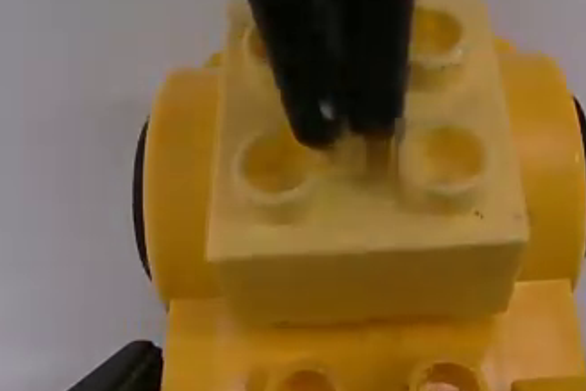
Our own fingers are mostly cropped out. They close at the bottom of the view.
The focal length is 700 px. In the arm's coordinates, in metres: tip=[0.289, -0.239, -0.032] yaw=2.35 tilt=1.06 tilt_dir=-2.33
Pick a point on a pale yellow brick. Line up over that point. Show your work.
Pale yellow brick: pixel (367, 245)
Going straight down, the gripper lands at: (385, 377)
Gap right in the picture ≈ 0.001 m
Gap up in the picture ≈ 0.004 m
Picture right, in the arm's axes = (cos(yaw), sin(yaw)) = (cos(2.35), sin(2.35)) = (-0.703, 0.711)
Picture up, in the arm's axes = (-sin(yaw), cos(yaw)) = (-0.711, -0.703)
Move = gap right × picture right + gap up × picture up = 0.001 × (-0.703, 0.711) + 0.004 × (-0.711, -0.703) = (-0.004, -0.002) m
New position = tip + move = (0.289, -0.239) + (-0.004, -0.002) = (0.285, -0.241) m
Length of the move = √((-0.004)² + (-0.002)²) = 0.004 m
Lined up before moving (within 0.02 m)? 0.004 < 0.02, so yes
